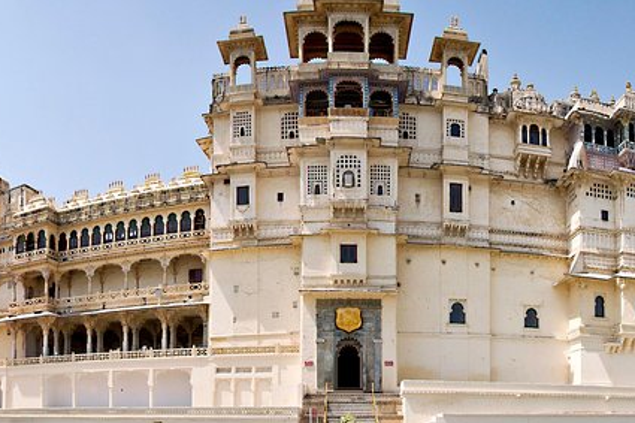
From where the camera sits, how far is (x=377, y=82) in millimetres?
49502

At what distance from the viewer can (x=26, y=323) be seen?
59521 mm

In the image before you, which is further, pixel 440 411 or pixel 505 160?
pixel 505 160

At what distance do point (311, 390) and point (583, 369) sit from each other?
50.3 feet

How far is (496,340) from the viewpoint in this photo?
49.3m

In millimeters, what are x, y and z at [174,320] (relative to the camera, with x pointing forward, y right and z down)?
(54683, -8581, 6537)

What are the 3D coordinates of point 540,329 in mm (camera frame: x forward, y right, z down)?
(50237, 12480, 6617)

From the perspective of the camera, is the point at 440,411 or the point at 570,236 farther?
the point at 570,236

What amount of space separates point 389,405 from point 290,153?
1441cm

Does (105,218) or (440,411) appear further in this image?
(105,218)

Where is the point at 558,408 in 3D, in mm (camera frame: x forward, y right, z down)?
(42895, 11525, 9451)

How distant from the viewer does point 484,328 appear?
48297mm

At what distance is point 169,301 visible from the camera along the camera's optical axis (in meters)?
54.2

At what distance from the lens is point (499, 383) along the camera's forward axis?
41936 mm

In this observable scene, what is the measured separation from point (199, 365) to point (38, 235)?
18.5 metres

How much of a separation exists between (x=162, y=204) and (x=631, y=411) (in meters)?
29.5

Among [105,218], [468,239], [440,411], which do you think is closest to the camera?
[440,411]

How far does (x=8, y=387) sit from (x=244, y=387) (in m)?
17.4

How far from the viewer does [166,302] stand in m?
54.1

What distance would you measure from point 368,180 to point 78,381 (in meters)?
20.7

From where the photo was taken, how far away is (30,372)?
54462 mm

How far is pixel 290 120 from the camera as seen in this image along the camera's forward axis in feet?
166

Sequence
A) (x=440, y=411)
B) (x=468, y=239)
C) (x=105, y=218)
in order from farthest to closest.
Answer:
(x=105, y=218)
(x=468, y=239)
(x=440, y=411)
